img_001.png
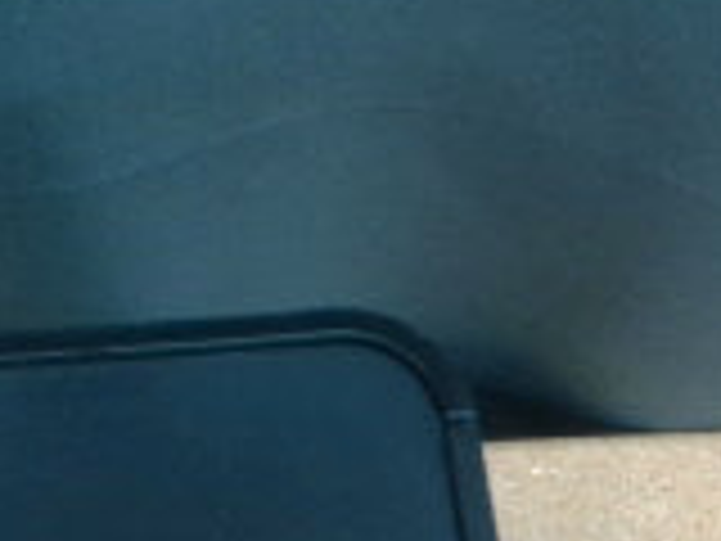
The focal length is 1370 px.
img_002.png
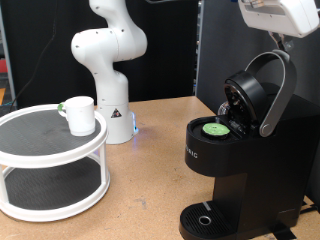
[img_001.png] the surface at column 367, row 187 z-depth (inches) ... 15.3
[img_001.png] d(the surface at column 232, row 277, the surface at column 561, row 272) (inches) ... 4.0
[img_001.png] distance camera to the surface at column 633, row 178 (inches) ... 14.6
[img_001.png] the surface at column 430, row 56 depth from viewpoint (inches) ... 13.1
